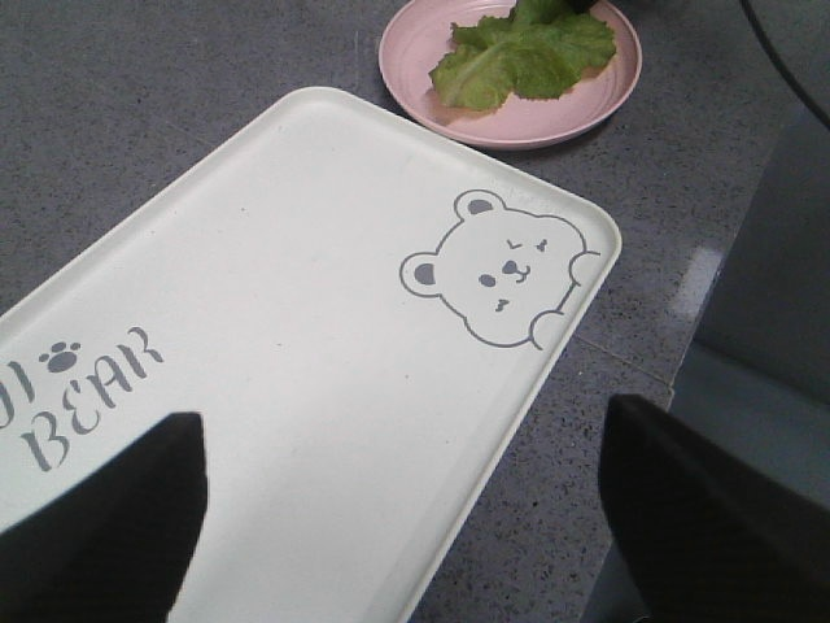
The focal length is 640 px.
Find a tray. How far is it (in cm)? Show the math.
Pixel: (350, 288)
Edges: (91, 247), (487, 477)
Size in pixels = √((487 − 91)² + (477 − 247)²) = 458 px
Actual size ≈ 26.5 cm
Distance = focal length × actual size / size in pixels = 640 × 26.5 / 458 = 37.0 cm
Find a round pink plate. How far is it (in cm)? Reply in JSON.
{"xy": [416, 39], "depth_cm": 52.8}
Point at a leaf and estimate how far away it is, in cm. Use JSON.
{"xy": [532, 52], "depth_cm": 50.9}
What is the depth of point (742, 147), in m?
0.485
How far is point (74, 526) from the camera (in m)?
0.080
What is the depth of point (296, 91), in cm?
48.3
